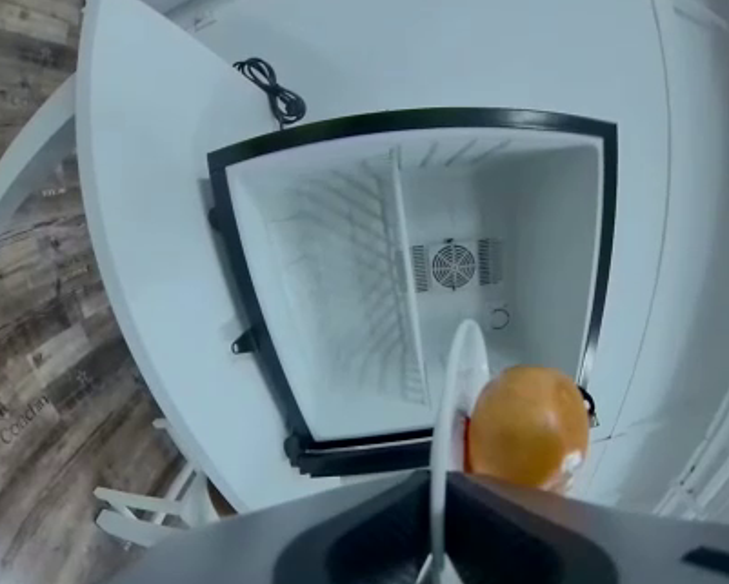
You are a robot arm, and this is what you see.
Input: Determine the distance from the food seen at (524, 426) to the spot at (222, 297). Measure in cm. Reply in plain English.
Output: It comes to 33.6 centimeters.
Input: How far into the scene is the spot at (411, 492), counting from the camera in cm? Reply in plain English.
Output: 7.9 centimeters from the camera.
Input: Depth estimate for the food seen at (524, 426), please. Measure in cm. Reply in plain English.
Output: Looks like 9.5 centimeters.
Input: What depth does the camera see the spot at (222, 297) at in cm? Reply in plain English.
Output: Roughly 32.8 centimeters from the viewpoint.
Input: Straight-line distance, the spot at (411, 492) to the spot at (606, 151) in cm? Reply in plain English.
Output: Around 37.9 centimeters, point to point.
